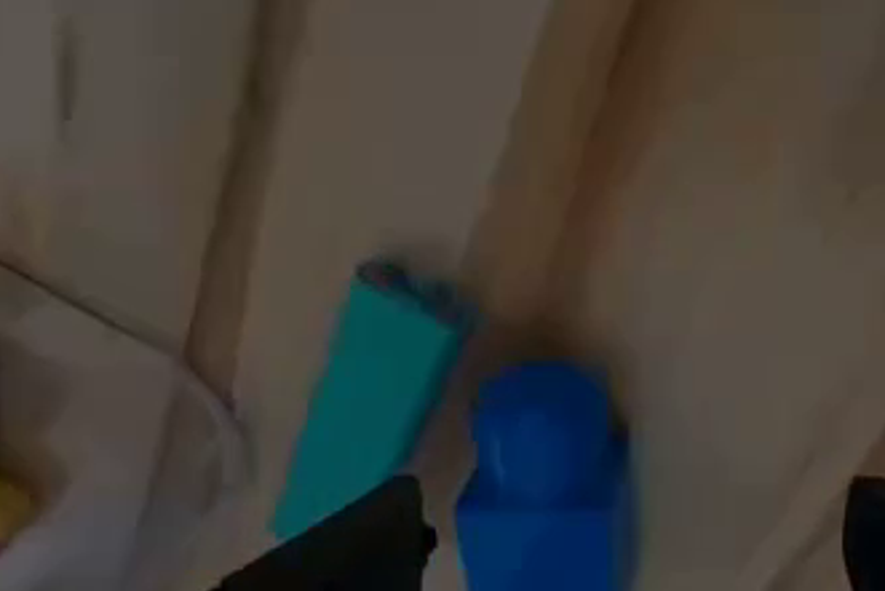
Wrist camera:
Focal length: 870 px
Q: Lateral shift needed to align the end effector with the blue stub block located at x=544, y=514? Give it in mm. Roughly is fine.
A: 15 millimeters to the left.
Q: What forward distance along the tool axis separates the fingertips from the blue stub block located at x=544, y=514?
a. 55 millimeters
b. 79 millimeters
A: a
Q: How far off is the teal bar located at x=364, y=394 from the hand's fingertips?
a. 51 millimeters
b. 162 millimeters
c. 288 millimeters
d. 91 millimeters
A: d
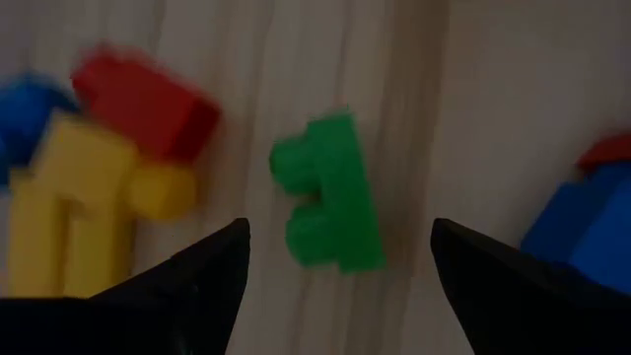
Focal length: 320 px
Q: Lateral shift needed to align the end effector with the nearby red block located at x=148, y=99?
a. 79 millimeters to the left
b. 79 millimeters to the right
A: a
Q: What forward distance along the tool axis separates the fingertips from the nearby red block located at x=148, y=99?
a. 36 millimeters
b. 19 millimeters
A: a
